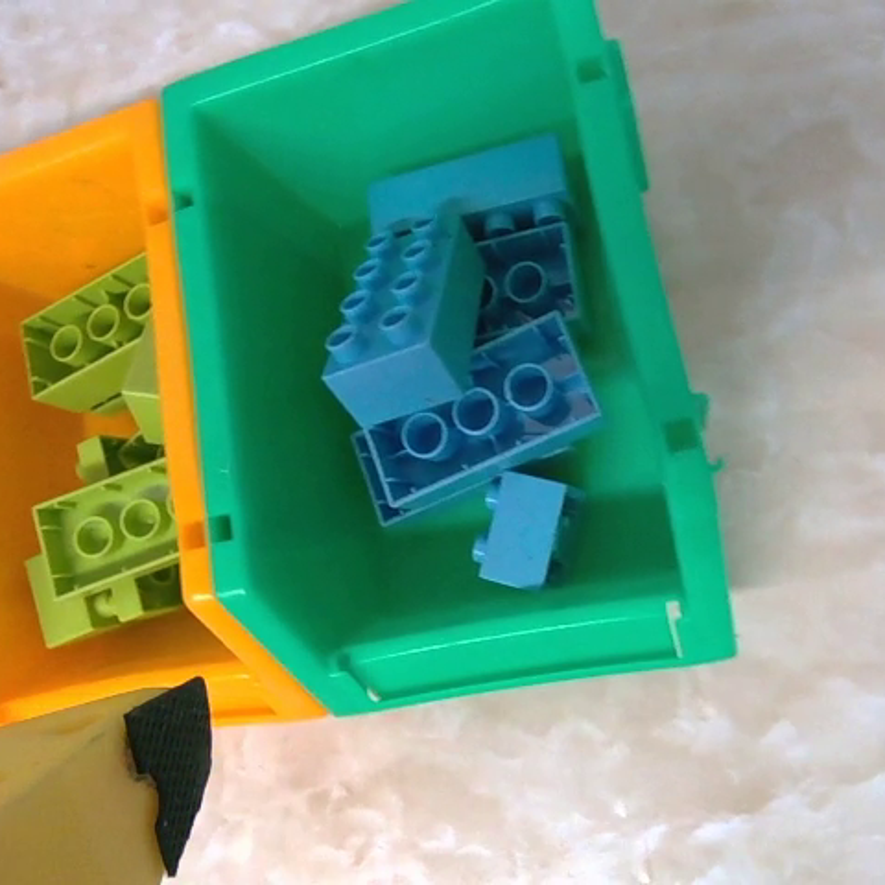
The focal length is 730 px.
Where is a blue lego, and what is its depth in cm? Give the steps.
Pixel: (520, 554)
Opposite edges: (511, 587), (536, 479)
Apparent size = sqrt((536 - 511)^2 + (587 - 479)^2) = 111 px
Actual size: about 3.1 cm
Depth = focal length * actual size / apparent size = 730 * 3.1 / 111 = 20.4 cm
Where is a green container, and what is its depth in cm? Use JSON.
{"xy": [382, 618], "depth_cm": 22.9}
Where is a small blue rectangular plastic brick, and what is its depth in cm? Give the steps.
Pixel: (402, 345)
Opposite edges: (342, 310), (474, 328)
Apparent size = sqrt((474 - 342)^2 + (328 - 310)^2) = 133 px
Actual size: about 3.5 cm
Depth = focal length * actual size / apparent size = 730 * 3.5 / 133 = 19.2 cm
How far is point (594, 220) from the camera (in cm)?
23.8
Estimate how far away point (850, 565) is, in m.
0.22
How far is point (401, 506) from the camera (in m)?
0.20
